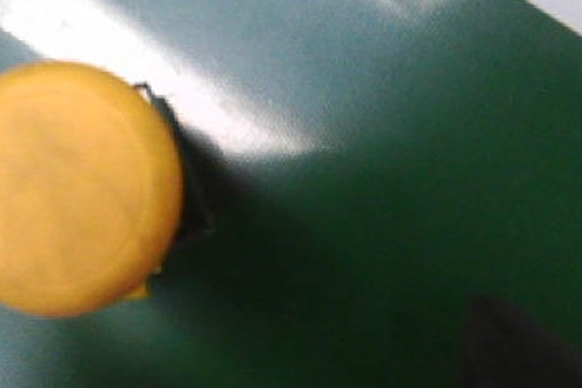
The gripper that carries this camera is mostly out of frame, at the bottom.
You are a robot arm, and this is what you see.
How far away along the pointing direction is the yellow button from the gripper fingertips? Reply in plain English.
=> For the fingertips to be even with the yellow button, the arm must advance 0.7 centimeters.
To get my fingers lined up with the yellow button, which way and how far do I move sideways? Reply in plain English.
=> The left-right offset of the yellow button with respect to the end effector is 2.0 centimeters left.
